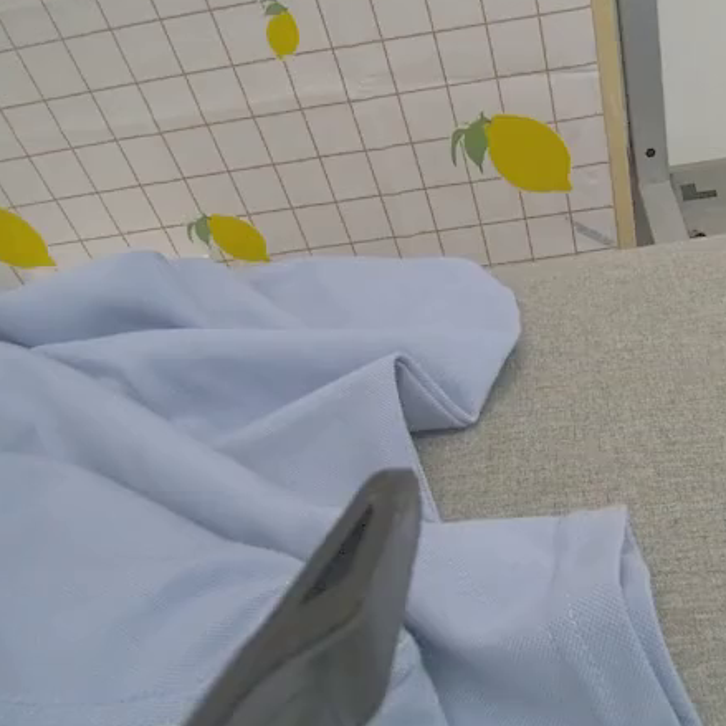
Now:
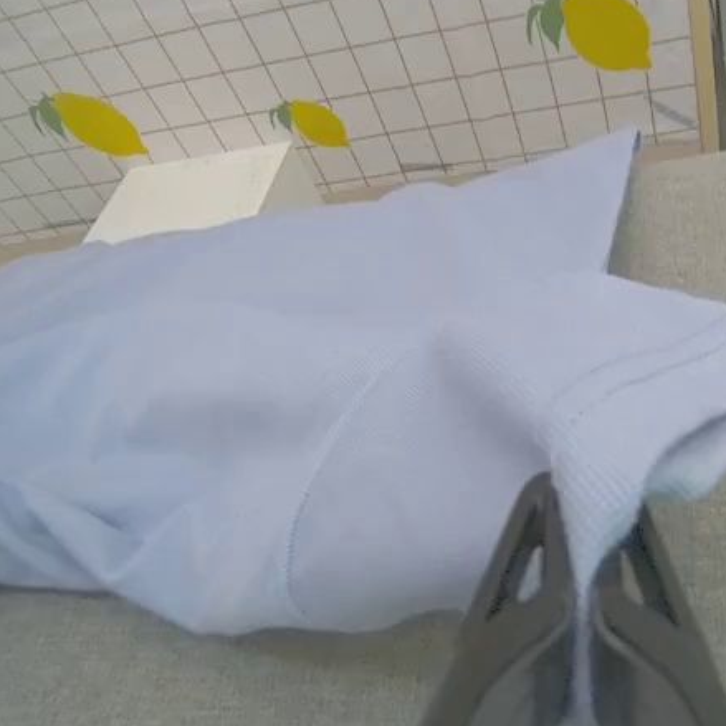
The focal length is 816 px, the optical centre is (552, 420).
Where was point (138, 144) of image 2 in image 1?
[44, 256]
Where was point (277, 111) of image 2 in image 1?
[195, 225]
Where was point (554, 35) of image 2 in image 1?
[478, 157]
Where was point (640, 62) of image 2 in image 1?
[561, 184]
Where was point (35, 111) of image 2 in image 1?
out of view
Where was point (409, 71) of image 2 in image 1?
[333, 189]
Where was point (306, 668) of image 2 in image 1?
out of view
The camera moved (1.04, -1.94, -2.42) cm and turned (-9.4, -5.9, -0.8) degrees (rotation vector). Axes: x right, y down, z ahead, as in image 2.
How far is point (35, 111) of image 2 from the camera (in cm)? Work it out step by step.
Same point in image 1: out of view, so can't triangulate
Depth: about 91.1 cm
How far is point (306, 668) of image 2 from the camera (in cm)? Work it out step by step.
Same point in image 1: out of view, so can't triangulate
Depth: about 25.0 cm
